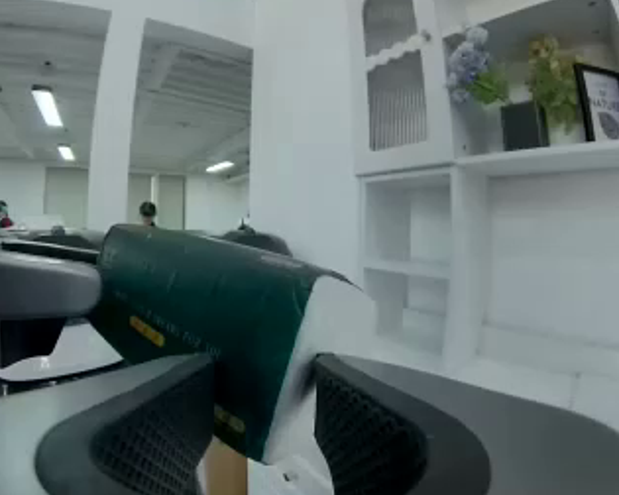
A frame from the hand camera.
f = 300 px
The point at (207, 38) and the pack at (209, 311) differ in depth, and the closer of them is the pack at (209, 311).
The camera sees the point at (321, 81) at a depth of 1.3 metres.
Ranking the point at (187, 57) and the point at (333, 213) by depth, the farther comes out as the point at (187, 57).
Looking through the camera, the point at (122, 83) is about 1.3 metres away.
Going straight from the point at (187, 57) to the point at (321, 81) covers 1.6 metres.
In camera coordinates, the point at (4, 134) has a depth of 2.8 metres.
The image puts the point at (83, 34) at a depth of 1.5 metres.
